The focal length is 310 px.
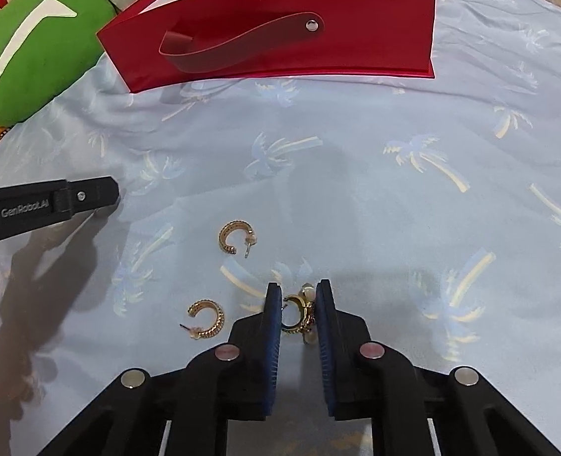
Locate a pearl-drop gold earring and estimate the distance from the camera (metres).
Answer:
[299,313], 0.127 metres

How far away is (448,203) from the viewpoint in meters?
0.144

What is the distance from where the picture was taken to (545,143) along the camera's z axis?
0.502 feet

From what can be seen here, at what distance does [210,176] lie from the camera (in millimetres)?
188

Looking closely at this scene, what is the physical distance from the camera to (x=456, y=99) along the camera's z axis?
192 millimetres

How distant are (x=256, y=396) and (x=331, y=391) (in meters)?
0.019

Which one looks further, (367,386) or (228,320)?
(228,320)

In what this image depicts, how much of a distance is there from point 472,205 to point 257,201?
0.117 m

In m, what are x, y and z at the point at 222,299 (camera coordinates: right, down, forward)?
(-0.027, 0.033, 0.138)

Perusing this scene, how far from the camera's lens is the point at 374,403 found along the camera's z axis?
6.4 cm

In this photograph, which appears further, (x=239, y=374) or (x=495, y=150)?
(x=495, y=150)

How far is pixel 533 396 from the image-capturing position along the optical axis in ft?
0.261

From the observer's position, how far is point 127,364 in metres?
0.125

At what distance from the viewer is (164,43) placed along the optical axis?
8.65 inches

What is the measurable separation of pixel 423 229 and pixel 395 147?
0.061 m

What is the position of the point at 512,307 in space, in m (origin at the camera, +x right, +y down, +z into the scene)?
(0.102, 0.037, 0.105)

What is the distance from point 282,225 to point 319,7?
0.555 feet

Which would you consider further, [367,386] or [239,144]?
[239,144]
